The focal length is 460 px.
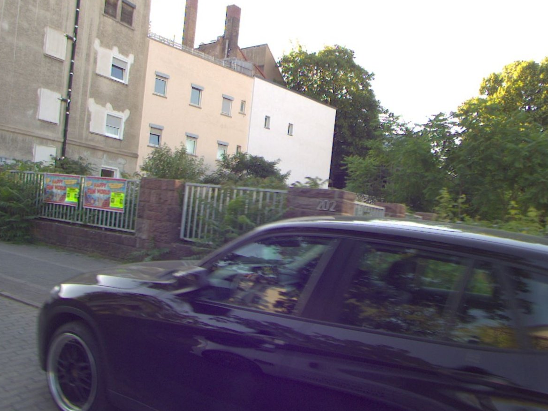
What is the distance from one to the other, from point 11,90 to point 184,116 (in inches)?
487

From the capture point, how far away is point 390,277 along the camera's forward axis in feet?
10.1

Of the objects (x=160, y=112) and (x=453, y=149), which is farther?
(x=160, y=112)

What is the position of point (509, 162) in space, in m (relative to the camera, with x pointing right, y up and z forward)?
(6.77, 1.18, 13.32)

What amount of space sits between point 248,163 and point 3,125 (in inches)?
585

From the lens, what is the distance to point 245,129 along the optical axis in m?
39.8

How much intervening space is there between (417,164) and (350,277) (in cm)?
1398

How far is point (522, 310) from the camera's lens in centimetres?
183

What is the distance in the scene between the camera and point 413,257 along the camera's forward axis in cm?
214

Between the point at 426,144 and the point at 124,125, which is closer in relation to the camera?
the point at 426,144

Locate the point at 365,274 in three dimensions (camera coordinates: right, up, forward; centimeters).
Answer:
(51, -36, 254)

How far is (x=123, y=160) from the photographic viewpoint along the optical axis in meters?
32.2

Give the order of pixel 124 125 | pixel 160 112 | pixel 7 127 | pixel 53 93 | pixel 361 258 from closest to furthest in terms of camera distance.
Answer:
pixel 361 258 < pixel 7 127 < pixel 53 93 < pixel 124 125 < pixel 160 112

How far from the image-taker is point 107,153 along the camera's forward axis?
3116 centimetres

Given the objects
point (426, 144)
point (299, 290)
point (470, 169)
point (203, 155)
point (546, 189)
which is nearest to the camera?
point (299, 290)

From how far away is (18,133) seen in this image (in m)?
26.3

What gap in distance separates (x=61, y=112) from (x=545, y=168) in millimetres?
25860

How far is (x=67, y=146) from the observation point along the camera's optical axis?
28854mm

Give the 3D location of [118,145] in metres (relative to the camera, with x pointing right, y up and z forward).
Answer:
(-10.58, 3.89, 31.83)

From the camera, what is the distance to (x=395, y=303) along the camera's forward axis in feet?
9.33

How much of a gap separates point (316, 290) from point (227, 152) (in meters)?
35.5

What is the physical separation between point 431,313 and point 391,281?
550 millimetres
